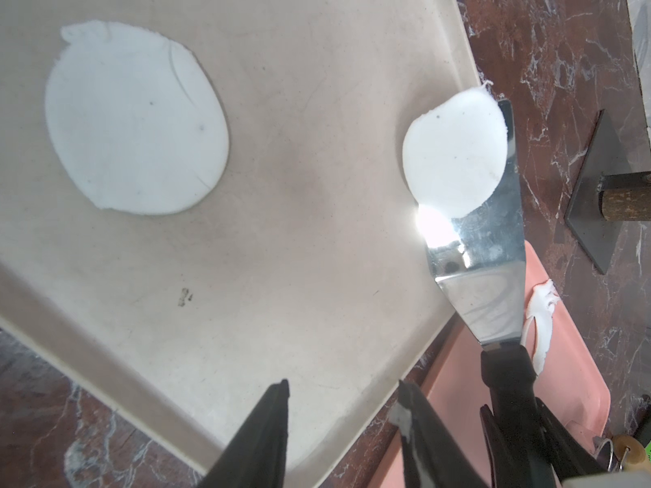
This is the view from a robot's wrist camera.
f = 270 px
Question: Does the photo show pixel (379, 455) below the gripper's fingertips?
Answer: Yes.

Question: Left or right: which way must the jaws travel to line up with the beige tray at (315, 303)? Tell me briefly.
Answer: Left, no doubt.

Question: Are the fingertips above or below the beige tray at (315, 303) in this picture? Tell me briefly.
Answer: In the picture, the fingertips are below the beige tray at (315, 303).

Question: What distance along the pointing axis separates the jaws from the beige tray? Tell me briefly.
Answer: 6.5 centimeters.

